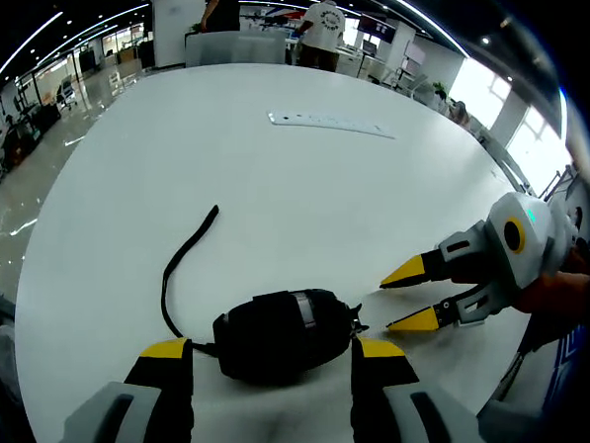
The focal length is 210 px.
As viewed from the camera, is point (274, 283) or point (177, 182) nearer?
point (274, 283)

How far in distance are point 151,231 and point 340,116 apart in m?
0.444

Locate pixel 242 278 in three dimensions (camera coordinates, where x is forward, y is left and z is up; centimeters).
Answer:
(18.2, 4.8, -5.2)

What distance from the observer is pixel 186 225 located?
0.201m

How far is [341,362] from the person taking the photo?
0.153 m

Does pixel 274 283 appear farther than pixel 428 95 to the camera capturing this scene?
No

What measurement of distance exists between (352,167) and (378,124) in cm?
26.2

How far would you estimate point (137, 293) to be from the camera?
0.148m

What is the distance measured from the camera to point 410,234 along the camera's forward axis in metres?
0.261

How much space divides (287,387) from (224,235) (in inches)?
6.13

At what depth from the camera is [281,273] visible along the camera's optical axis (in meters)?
0.193

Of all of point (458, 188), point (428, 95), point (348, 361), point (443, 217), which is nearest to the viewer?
point (348, 361)

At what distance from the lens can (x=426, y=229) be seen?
277 millimetres

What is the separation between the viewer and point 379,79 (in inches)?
102.24

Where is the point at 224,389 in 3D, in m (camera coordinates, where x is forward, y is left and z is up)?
(0.122, 0.055, -0.134)

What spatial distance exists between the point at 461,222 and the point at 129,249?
0.526 metres

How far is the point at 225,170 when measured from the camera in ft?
0.848

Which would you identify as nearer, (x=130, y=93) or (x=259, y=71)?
(x=130, y=93)

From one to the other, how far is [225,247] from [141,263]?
3.59 inches

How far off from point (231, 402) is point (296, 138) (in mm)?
362

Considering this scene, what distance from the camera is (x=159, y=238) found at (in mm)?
185

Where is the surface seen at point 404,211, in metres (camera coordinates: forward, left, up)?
(0.287, -0.166, 0.018)

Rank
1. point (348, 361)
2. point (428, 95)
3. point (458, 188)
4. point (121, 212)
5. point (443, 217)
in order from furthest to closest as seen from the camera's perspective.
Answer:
point (428, 95), point (458, 188), point (443, 217), point (121, 212), point (348, 361)
